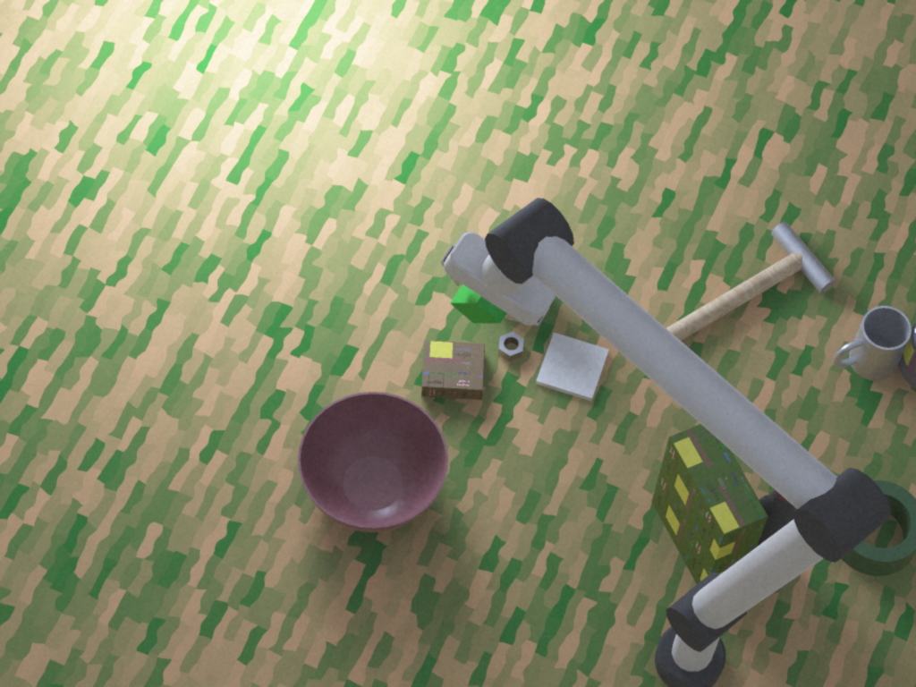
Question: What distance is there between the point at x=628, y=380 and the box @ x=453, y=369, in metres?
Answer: 0.24

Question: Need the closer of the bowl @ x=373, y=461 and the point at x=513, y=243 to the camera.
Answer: point at x=513, y=243

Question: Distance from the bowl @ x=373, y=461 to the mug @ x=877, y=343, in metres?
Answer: 0.70

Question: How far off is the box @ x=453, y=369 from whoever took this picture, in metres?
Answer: 3.10

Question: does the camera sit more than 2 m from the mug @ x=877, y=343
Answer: Yes.

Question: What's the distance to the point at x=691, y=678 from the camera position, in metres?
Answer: 2.91

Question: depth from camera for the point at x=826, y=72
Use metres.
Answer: 3.38

